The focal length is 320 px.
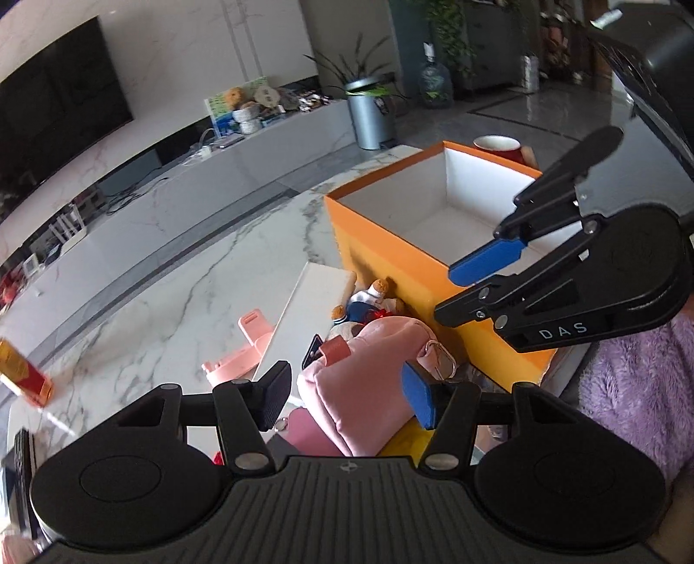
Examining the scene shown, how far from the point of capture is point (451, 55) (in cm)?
203.4

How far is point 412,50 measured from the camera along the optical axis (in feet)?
6.483

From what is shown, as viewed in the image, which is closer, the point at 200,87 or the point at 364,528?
the point at 364,528

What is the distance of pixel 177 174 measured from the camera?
1500 millimetres

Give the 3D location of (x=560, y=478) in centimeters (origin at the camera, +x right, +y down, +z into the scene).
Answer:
(4.3, 3.8, 4.7)

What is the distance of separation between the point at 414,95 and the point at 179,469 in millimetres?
2775

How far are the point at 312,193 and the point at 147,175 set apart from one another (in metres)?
1.577

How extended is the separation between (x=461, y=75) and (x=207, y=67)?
1.945 metres

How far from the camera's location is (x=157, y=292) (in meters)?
0.545

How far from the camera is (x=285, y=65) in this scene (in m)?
1.612

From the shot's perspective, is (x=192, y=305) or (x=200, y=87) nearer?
(x=192, y=305)

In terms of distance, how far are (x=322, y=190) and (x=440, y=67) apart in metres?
2.163

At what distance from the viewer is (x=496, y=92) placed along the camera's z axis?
2.444 metres

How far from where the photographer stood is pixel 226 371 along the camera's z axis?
34.1 cm

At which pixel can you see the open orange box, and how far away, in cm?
(391,243), 29.1 cm

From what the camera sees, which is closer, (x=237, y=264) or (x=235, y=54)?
(x=237, y=264)

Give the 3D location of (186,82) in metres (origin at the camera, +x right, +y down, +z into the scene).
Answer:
(-0.889, -1.154, 1.361)

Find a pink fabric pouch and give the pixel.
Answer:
(365, 373)

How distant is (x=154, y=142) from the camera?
57.27 inches
